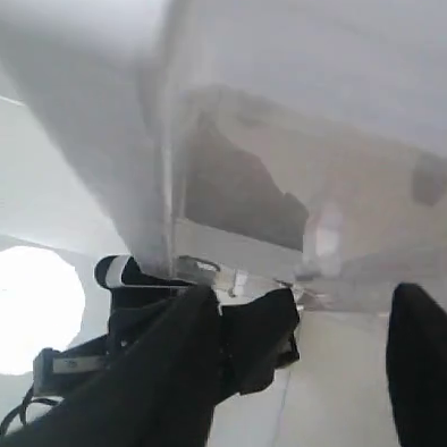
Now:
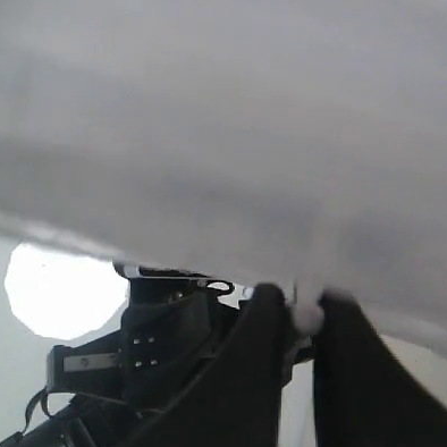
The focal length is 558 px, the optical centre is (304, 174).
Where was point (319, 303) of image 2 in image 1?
on the gripper
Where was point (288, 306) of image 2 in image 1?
on the gripper
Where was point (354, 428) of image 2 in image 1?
on the gripper
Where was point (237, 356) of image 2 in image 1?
on the gripper
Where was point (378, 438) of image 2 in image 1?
on the gripper
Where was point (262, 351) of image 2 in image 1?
on the gripper
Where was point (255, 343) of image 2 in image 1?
on the gripper
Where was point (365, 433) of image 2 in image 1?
on the gripper
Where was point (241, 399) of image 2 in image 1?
on the gripper
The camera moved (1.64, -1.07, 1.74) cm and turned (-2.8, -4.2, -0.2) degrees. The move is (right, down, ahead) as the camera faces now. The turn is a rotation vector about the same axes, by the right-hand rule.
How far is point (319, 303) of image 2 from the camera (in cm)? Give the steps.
Match in image 1: it moves with the camera, so can't triangulate
Depth ≈ 10.6 cm
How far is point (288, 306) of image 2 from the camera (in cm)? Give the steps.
Match in image 1: it moves with the camera, so can't triangulate
Depth ≈ 10.4 cm
